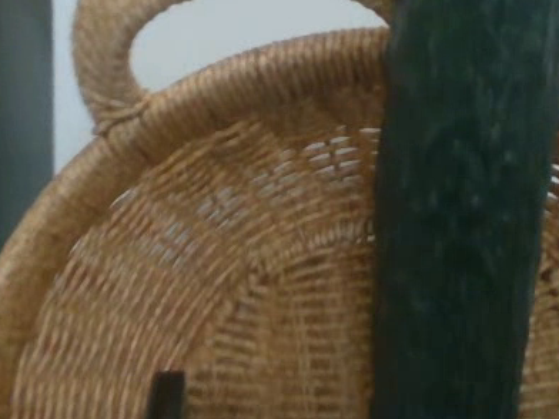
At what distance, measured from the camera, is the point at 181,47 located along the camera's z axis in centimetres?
32.9

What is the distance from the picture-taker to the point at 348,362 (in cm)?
26.6

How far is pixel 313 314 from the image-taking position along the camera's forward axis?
0.882 ft

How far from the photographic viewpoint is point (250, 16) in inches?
12.61

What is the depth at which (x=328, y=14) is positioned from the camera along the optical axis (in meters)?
0.310

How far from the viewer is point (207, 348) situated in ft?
0.878

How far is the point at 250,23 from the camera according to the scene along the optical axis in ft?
1.050

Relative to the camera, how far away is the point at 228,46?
0.321 m

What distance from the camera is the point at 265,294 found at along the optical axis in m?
0.270
